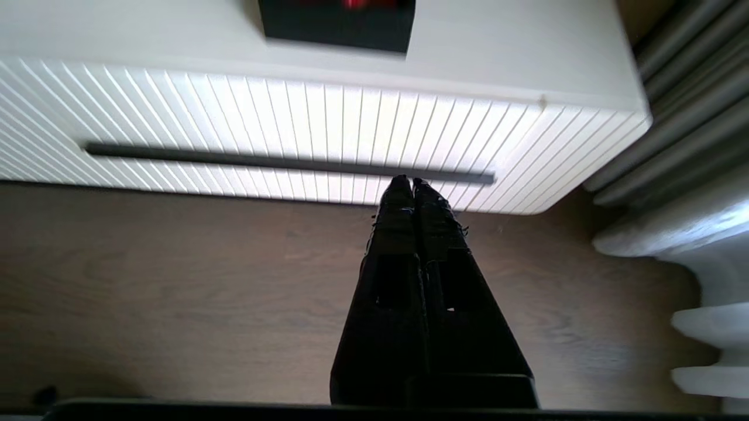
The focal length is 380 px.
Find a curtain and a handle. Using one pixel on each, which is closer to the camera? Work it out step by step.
Curtain: pixel (691, 193), depth ≈ 67.9 cm
Handle: pixel (287, 162), depth ≈ 53.4 cm
Depths: 53.4 < 67.9
Closer to the camera: handle
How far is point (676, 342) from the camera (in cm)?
78.8
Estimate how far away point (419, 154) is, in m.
0.50
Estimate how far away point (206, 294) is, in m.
0.73
